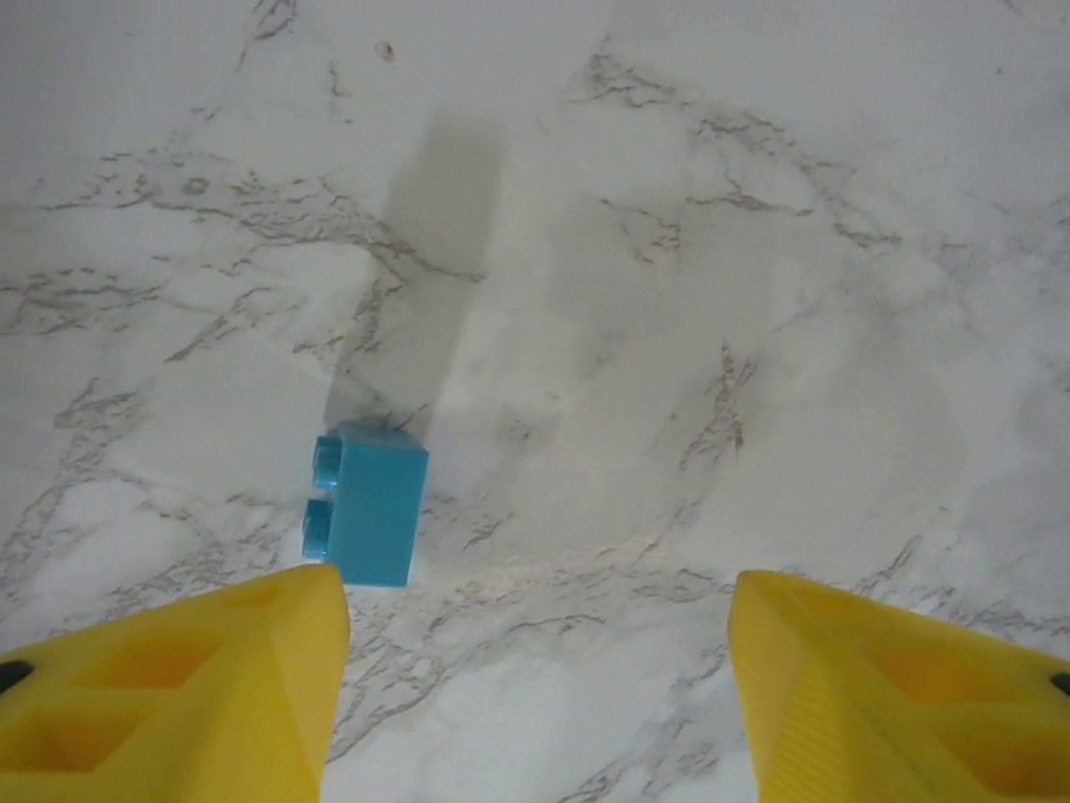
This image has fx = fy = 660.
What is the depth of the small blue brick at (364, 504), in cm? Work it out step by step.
True span ≈ 2.1 cm
Opposite edges: (325, 498), (419, 514)
Span in pixels = sqrt((419 - 325)^2 + (514 - 498)^2) = 95 px
Distance = focal length * true span / span in pixels = 660 * 2.1 / 95 = 14.6 cm
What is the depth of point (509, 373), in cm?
18.3
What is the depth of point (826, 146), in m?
0.210
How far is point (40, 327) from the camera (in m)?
0.145
